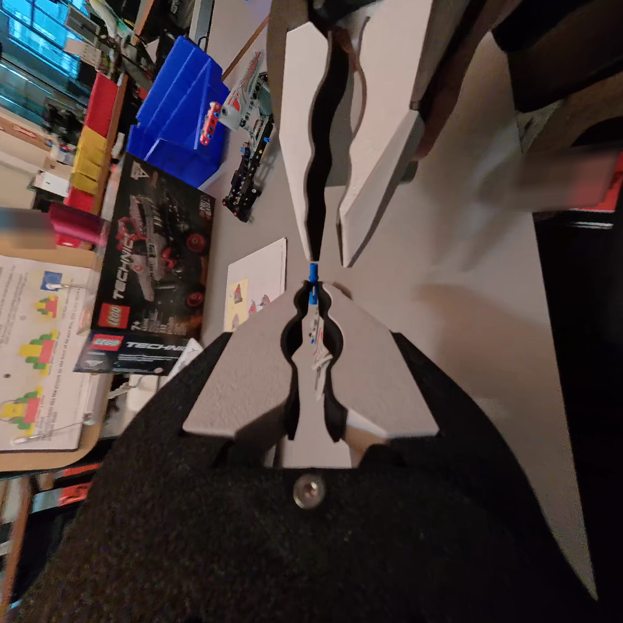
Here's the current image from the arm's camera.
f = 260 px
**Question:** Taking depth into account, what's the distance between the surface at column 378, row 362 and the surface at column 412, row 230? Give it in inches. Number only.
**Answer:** 6.4

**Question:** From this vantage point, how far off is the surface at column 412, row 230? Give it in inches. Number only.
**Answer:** 8.3

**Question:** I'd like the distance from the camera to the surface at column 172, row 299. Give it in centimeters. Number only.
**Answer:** 39.8

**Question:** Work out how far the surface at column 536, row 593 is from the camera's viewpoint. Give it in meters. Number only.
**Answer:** 0.039

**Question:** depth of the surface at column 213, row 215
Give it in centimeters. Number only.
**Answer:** 47.1

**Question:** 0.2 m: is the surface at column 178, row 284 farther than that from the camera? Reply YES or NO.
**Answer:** YES

